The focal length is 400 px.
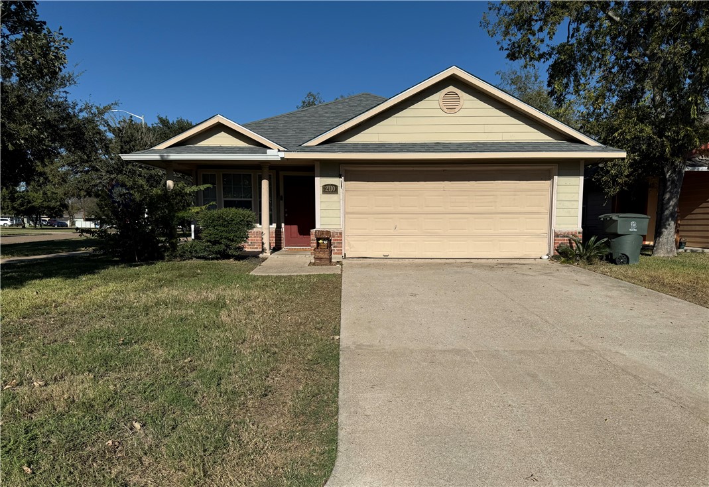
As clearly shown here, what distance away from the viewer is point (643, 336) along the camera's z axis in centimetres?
468

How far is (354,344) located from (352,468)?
1.99 m

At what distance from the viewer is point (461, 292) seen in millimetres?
6715

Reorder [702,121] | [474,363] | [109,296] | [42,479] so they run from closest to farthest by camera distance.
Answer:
[42,479], [474,363], [109,296], [702,121]

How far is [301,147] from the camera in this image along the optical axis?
9.81 meters

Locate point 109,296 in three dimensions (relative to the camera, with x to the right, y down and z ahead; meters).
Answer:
(-3.88, 0.84, 6.27)

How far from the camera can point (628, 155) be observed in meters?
10.7

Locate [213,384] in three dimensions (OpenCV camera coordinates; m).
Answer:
(-1.19, 1.20, 3.36)

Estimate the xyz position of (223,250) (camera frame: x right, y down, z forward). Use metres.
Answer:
(-3.32, 0.18, 10.05)

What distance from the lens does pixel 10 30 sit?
28.4 ft

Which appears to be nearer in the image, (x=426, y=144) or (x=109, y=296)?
(x=109, y=296)

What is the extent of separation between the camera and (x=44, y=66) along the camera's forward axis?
25.9 ft

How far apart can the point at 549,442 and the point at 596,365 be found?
5.29 ft

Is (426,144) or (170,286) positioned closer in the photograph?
(170,286)

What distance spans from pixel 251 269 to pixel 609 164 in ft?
34.6

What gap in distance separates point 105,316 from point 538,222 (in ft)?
30.7

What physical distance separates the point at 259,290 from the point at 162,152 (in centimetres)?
607

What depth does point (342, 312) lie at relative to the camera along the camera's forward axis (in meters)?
5.53

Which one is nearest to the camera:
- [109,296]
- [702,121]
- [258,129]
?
[109,296]

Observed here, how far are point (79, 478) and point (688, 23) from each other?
13.4 metres

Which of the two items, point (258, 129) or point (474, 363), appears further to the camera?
point (258, 129)

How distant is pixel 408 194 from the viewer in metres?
10.0

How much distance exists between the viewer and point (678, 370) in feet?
12.3
